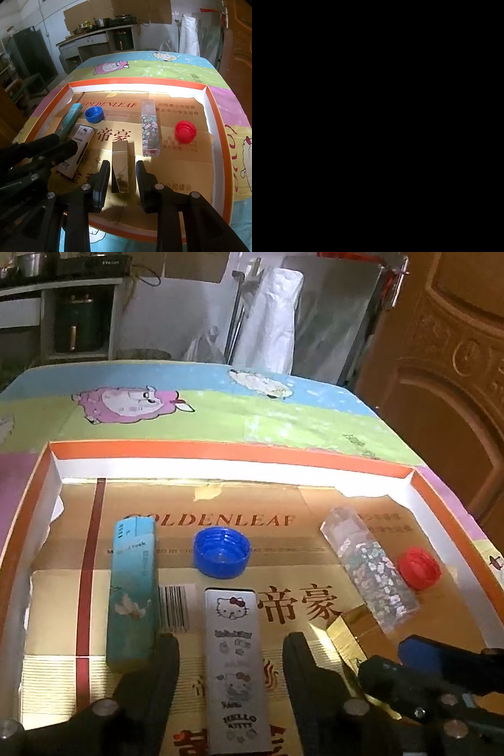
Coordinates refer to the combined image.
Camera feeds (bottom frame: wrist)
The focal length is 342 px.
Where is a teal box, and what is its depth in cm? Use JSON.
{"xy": [132, 594], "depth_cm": 14.7}
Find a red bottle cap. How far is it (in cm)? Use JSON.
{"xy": [419, 568], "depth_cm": 20.5}
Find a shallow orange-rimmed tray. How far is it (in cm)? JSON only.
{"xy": [450, 524], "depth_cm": 23.1}
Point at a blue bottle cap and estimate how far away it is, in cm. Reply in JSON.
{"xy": [221, 551], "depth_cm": 17.8}
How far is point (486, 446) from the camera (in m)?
0.508
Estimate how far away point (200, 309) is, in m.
1.515
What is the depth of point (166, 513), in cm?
21.0
